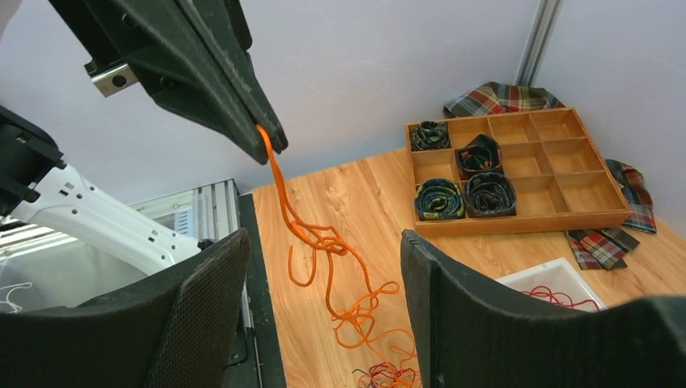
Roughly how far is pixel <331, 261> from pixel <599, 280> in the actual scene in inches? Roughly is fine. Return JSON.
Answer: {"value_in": 17}
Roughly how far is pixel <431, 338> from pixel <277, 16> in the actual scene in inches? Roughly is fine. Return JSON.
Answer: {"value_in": 24}
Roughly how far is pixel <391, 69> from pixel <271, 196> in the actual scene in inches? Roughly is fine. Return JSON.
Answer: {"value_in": 15}
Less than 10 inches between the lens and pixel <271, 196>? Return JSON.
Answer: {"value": false}
